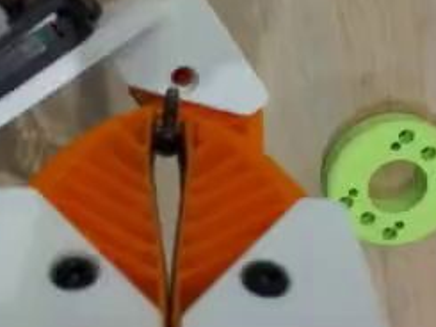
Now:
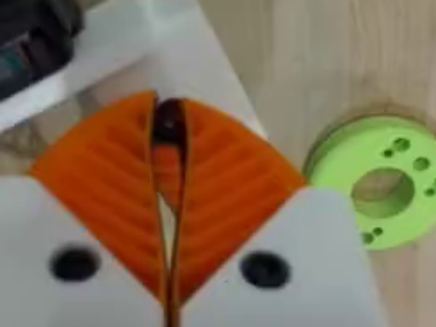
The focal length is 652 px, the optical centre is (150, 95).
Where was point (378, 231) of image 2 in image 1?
[399, 225]
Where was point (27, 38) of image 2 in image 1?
[55, 18]
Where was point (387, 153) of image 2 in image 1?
[395, 146]
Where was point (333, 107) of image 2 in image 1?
[339, 111]
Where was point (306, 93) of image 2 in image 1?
[312, 100]
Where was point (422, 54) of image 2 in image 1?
[412, 51]
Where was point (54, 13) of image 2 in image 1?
out of view
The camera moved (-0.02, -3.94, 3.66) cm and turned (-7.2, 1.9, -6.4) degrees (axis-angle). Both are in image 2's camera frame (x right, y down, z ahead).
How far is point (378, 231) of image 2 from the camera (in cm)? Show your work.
Same point in image 1: (399, 225)
Lens distortion: small
Without the rotation = (399, 225) rotated by (7.2, -1.9, 6.4) degrees = (359, 165)
Shift in y = 165 - 231 = -66 px
Pixels from centre = 165 - 95 = 70 px
Depth = (focal length * move down - pixels from centre * move ahead) / shift = (652 * (-3.94) - 70 * 3.66) / (-66) = (-2568.88 - 256.2) / (-66) = -2825.08 / (-66) = 42.8 cm
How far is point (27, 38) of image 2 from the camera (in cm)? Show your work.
Same point in image 1: (55, 18)
Lens distortion: small
Without the rotation = (55, 18) rotated by (7.2, -1.9, 6.4) degrees = (44, -79)
Shift in y = -79 - 38 = -117 px
Pixels from centre = -79 - 95 = -174 px
Depth = (focal length * move down - pixels from centre * move ahead) / shift = (652 * (-3.94) - (-174) * 3.66) / (-117) = (-2568.88 - (-636.84)) / (-117) = -1932.04 / (-117) = 16.5 cm
